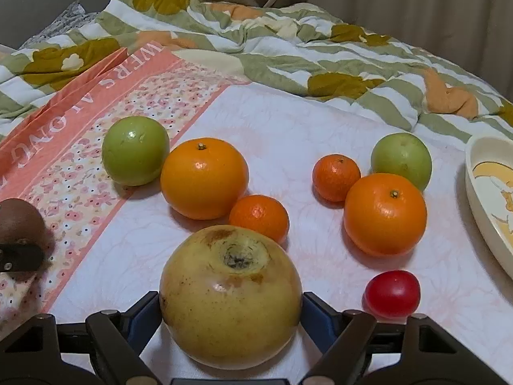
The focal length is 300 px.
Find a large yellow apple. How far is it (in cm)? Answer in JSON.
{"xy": [231, 296], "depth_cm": 10.8}
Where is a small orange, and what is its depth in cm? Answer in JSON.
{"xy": [259, 217], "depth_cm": 17.5}
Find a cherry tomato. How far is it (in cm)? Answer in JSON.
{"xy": [391, 294], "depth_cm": 15.2}
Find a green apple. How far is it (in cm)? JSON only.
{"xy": [136, 151], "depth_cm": 20.7}
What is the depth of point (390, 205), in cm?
16.3
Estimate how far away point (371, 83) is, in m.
0.649
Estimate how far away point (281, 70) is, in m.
0.677
